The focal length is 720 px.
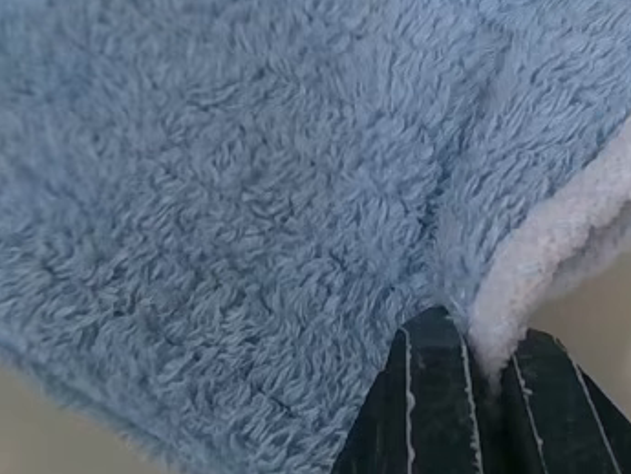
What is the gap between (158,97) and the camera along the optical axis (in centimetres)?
11.7

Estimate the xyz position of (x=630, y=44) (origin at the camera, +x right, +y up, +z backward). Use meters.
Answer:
(0.042, 0.026, -0.093)

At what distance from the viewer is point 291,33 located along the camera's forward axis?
115 mm

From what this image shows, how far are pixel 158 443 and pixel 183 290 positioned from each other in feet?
0.069

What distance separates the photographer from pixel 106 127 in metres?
0.118

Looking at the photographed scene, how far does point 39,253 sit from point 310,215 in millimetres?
41

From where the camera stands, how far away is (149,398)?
0.100 m

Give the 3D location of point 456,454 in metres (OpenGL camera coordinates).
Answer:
(0.013, -0.019, -0.063)

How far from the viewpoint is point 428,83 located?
0.105 meters

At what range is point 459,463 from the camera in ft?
0.205

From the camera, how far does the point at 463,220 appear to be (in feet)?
0.303

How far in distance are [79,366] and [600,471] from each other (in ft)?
0.234

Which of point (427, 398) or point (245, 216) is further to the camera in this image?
point (245, 216)

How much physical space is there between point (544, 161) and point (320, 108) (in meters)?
0.036

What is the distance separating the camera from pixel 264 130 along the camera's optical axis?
111 mm

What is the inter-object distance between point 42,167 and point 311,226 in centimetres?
4.5

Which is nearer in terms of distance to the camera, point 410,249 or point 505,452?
point 505,452

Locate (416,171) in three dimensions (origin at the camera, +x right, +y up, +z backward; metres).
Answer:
(0.014, 0.009, -0.101)

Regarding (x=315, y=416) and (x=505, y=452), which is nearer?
(x=505, y=452)

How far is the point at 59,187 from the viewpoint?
0.116 meters
